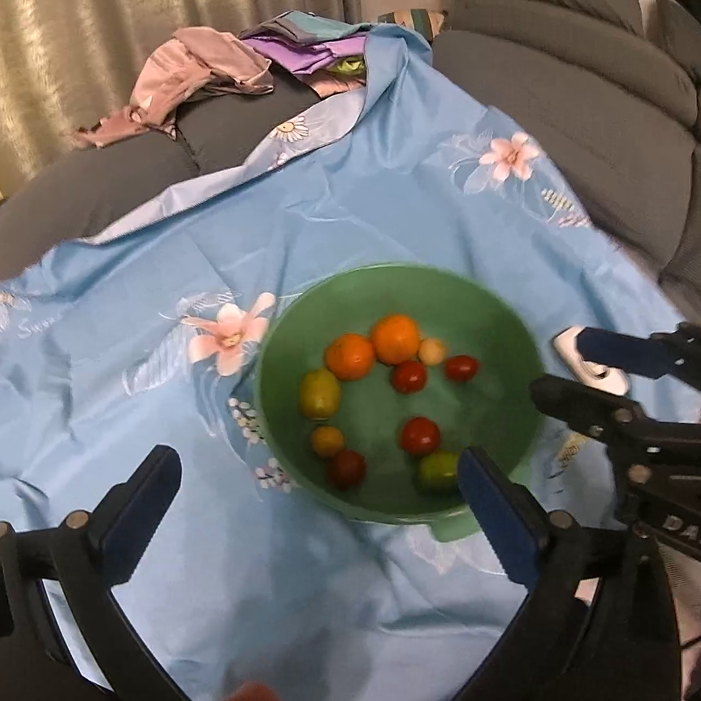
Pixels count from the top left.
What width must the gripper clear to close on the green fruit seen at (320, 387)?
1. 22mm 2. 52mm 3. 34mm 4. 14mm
3.
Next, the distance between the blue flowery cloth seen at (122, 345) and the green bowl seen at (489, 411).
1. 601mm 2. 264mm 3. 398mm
3.
